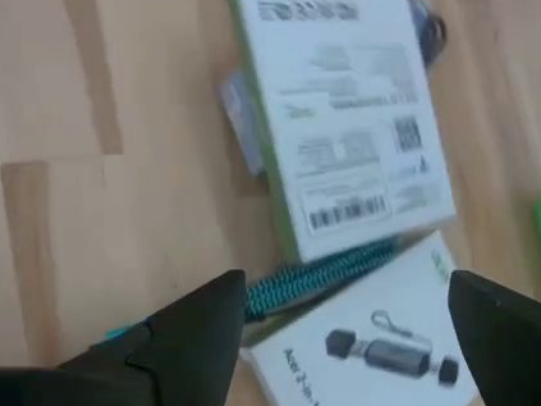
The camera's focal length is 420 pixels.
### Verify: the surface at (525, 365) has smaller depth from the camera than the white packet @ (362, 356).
yep

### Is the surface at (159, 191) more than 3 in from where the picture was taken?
yep

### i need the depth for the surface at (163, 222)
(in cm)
18.0

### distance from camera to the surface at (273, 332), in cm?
17.4

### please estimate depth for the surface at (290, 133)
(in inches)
6.3

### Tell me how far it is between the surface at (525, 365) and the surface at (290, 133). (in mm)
112

